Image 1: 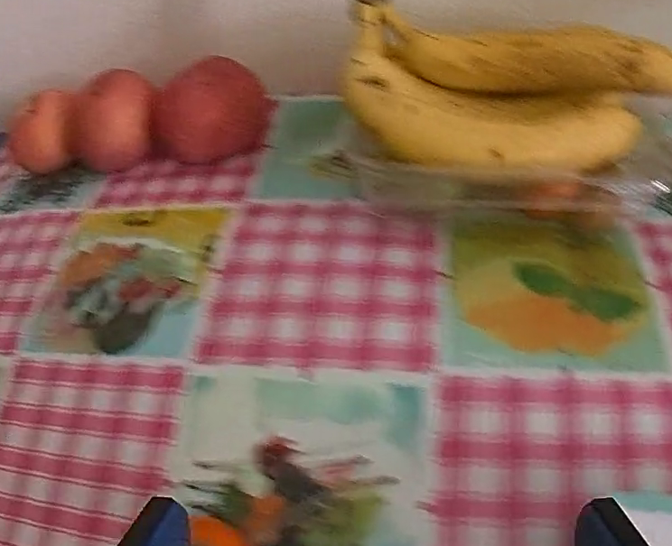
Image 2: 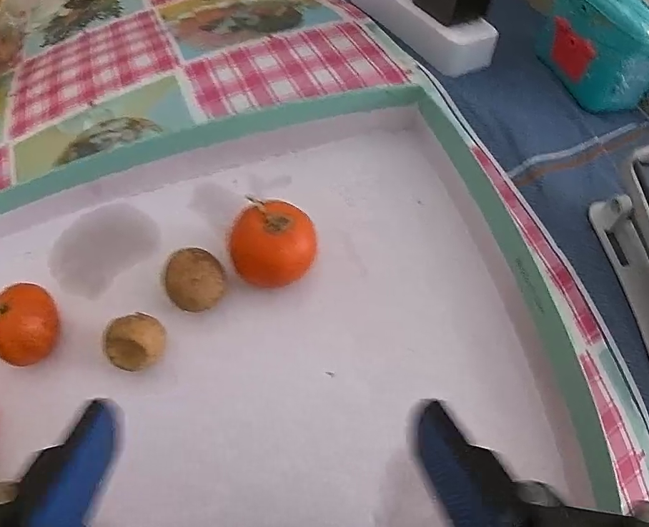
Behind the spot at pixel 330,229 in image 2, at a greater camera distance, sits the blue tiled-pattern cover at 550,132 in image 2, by 4.2 centimetres.
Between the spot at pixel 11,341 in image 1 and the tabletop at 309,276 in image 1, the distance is 19.6 centimetres.
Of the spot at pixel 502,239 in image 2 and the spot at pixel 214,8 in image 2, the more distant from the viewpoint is the spot at pixel 214,8 in image 2.
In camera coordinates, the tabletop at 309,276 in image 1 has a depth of 30.6 centimetres.
